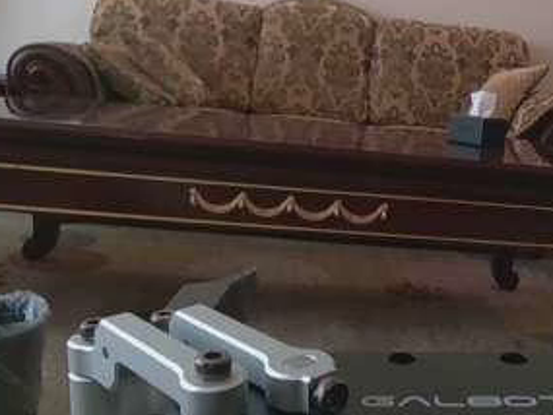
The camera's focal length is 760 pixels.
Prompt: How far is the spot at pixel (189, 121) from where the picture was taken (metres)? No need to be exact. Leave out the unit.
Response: 2.03

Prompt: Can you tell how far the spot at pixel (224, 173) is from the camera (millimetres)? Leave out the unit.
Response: 1787

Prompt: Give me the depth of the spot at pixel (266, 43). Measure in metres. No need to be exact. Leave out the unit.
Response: 3.56

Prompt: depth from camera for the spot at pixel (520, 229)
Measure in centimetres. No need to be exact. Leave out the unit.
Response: 180

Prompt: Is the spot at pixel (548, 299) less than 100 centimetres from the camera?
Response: No.

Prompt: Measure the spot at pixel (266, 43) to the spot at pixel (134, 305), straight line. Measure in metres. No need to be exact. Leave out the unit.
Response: 1.74

